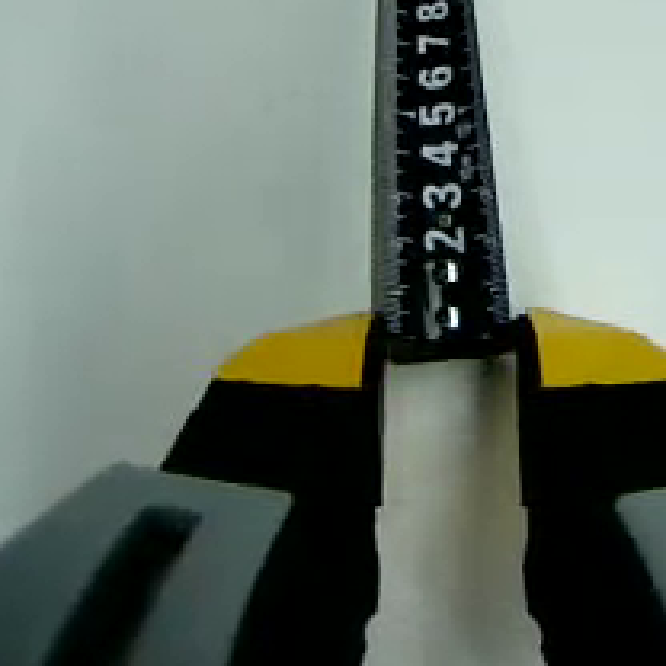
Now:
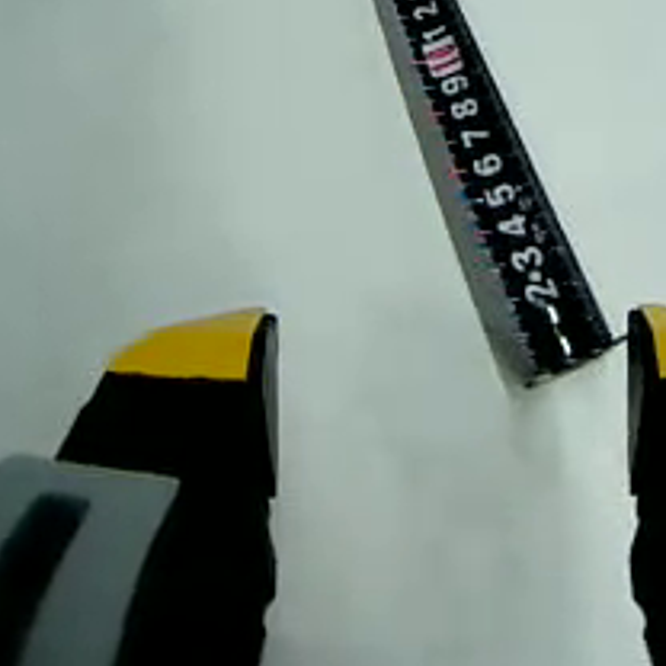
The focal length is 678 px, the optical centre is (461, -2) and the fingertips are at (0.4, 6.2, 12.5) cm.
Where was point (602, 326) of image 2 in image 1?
[501, 302]
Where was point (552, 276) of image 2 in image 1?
[465, 225]
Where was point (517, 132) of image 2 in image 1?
[484, 54]
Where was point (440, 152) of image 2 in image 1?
[394, 57]
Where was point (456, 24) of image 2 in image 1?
out of view
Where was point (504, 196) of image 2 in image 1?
[441, 116]
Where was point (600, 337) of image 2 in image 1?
[494, 317]
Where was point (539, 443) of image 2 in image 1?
[416, 432]
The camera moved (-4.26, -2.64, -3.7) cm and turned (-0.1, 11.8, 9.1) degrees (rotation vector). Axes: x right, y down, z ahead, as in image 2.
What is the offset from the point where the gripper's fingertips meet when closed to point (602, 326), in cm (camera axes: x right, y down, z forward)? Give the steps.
In image 1: (501, 302)
Lens distortion: noticeable, but triangulation still works here
Corrected for the turn = (501, 302) rotated by (0.1, -11.8, -9.1) degrees = (409, 302)
Parallax in x = 409 - 602 = -193 px
Pixels from centre = 409 - 461 = -52 px
Depth = (focal length * move right - pixels from centre * move ahead) / parallax = (678 * (-4.26) - (-52) * (-3.7)) / (-193) = (-2888.28 - 192.4) / (-193) = -3080.68 / (-193) = 16.0 cm
Right of the camera: about 3.7 cm
Down from the camera: about 8.6 cm
Offset = (right, down, depth) - fingertips = (3.7, 8.6, 16.0) - (0.4, 6.2, 12.5) = (3.3, 2.4, 3.5) cm
Would closing now pinch that exact spot? no
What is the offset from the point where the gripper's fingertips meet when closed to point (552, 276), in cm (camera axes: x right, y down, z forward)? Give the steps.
In image 1: (465, 225)
Lens distortion: noticeable, but triangulation still works here
Corrected for the turn = (465, 225) rotated by (0.1, -11.8, -9.1) degrees = (361, 235)
Parallax in x = 361 - 552 = -191 px
Pixels from centre = 361 - 461 = -100 px
Depth = (focal length * move right - pixels from centre * move ahead) / parallax = (678 * (-4.26) - (-100) * (-3.7)) / (-191) = (-2888.28 - 370) / (-191) = -3258.28 / (-191) = 17.1 cm
Right of the camera: about 2.5 cm
Down from the camera: about 7.5 cm
Offset = (right, down, depth) - fingertips = (2.5, 7.5, 17.1) - (0.4, 6.2, 12.5) = (2.1, 1.3, 4.6) cm
Would closing now pinch that exact spot? no
